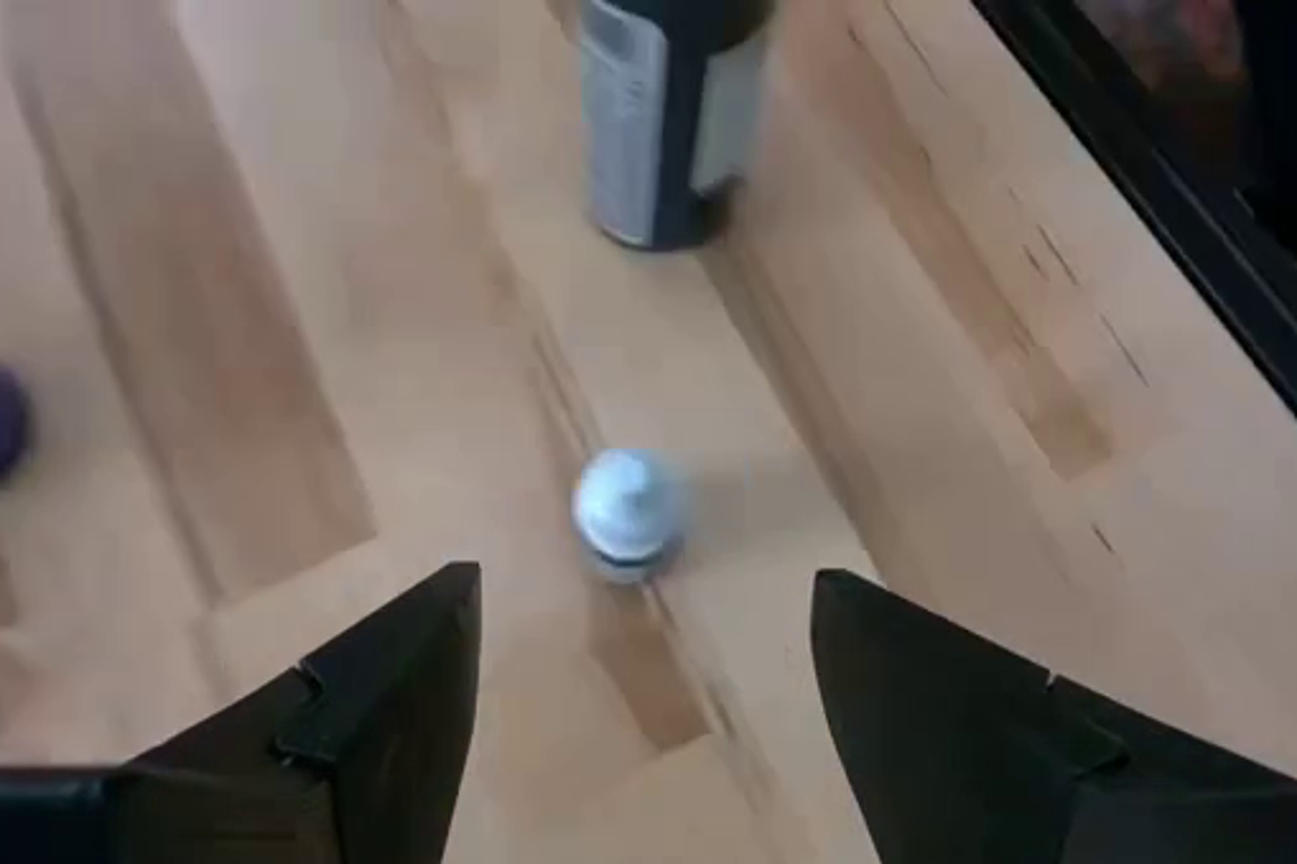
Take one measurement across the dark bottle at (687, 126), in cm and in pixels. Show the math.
Physical span: about 3.2 cm
Edge pixels: (587, 126), (755, 126)
Span in pixels = 755 - 587 = 168 px
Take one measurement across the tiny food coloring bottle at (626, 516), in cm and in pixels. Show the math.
Physical span: about 1.8 cm
Edge pixels: (572, 516), (684, 516)
Span in pixels = 684 - 572 = 112 px
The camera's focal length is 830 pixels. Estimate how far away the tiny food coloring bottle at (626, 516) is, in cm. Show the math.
Depth = focal length * physical span / span in pixels = 830 * 1.8 / 112 = 13.3 cm
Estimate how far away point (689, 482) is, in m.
0.173
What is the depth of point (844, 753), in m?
0.097
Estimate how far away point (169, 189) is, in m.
0.199
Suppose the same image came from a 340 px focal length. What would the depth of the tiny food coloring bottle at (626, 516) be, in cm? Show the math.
Depth = focal length * physical span / span in pixels = 340 * 1.8 / 112 = 5.5 cm
